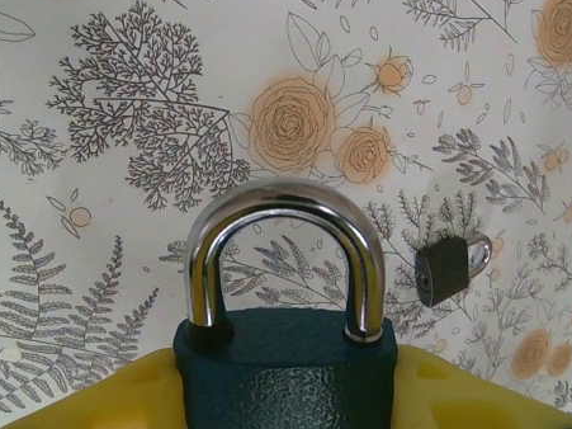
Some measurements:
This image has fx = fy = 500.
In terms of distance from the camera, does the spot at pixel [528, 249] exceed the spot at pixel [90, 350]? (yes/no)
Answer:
Yes.
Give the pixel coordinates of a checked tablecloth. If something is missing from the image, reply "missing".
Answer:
missing
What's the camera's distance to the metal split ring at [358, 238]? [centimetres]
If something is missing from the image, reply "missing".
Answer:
missing
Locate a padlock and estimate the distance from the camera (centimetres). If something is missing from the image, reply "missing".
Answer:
[286, 413], 8.2 cm
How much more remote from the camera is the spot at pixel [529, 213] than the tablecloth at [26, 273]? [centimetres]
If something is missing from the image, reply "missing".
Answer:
12.5
